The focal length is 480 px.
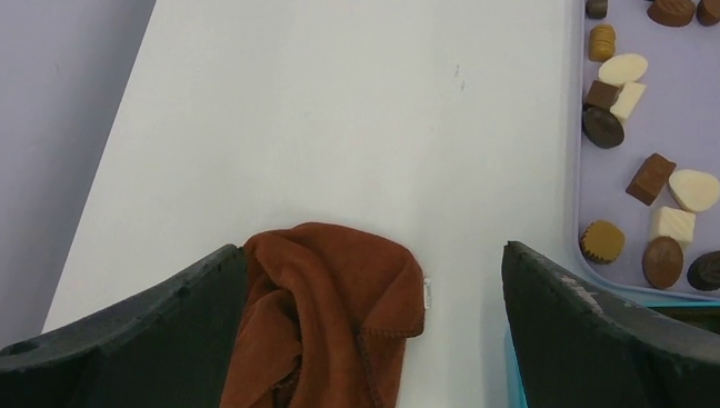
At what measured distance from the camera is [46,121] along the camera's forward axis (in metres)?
0.44

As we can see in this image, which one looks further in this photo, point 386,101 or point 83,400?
point 386,101

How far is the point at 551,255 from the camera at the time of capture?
0.36m

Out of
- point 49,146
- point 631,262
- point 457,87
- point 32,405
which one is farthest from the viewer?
point 49,146

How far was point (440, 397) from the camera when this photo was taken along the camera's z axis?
33.8 centimetres

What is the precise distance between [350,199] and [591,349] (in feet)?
1.05

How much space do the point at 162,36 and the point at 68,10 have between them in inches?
3.31

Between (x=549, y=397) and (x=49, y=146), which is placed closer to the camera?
(x=549, y=397)

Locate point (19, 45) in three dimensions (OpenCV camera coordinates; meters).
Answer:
(-0.290, -0.136, 0.415)

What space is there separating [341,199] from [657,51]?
0.30m

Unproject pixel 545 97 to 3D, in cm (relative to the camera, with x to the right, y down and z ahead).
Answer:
(15.9, -9.1, 40.2)

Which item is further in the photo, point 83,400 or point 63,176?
point 63,176

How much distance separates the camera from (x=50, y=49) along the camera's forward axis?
443 mm

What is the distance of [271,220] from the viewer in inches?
16.01

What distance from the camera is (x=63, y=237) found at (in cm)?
46.2

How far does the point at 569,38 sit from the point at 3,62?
19.04 inches

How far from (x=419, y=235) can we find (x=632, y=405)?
308 mm

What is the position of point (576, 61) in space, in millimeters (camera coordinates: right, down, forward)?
(190, -125, 409)

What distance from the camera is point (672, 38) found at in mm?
399

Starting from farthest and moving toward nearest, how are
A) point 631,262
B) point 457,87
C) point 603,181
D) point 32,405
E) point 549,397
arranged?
point 457,87 > point 603,181 > point 631,262 > point 549,397 > point 32,405

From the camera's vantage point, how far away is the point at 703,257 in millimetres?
329

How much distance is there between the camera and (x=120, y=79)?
51.5 cm

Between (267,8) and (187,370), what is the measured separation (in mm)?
456
